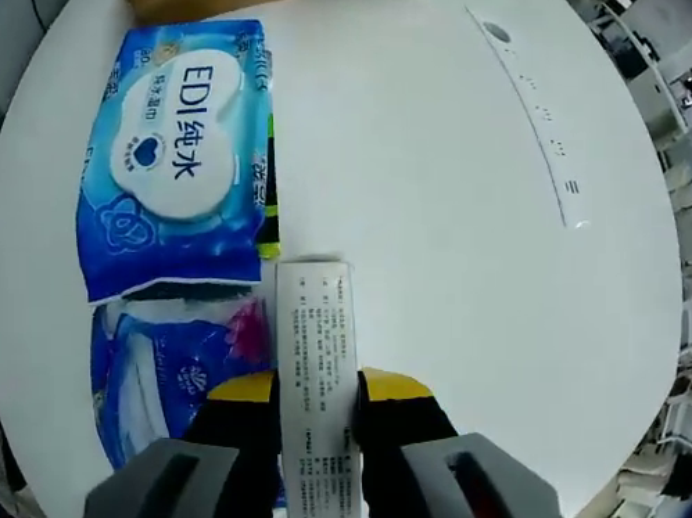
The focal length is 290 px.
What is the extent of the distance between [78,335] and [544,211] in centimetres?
37.1

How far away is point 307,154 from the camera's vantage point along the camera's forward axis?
17.5 cm

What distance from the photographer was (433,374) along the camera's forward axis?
6.80 inches

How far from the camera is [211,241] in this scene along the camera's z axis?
120 mm

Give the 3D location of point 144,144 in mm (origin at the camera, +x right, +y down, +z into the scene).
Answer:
(-103, -59, 116)

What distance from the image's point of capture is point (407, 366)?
170 millimetres

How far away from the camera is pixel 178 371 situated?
97 mm

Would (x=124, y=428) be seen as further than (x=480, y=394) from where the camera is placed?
No

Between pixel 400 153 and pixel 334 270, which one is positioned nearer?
pixel 334 270

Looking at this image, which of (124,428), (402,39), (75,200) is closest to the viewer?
(124,428)

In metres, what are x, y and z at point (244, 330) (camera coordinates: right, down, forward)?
(-0.042, 0.030, 0.115)

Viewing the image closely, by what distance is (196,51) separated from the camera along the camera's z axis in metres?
0.13

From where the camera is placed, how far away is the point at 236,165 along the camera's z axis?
0.424 feet

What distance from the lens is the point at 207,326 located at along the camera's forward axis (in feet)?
0.36

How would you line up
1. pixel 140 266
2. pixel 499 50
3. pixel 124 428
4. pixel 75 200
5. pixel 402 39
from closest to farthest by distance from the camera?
pixel 124 428
pixel 140 266
pixel 75 200
pixel 402 39
pixel 499 50

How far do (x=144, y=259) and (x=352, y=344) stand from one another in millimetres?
100

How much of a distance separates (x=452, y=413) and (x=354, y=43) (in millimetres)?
294

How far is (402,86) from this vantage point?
19.7 centimetres

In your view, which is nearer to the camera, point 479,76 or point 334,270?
point 334,270

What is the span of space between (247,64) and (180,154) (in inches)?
2.70

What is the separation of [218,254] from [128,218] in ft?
0.17

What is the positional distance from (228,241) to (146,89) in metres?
0.11

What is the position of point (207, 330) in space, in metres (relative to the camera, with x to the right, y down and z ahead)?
(-0.056, 0.030, 0.108)
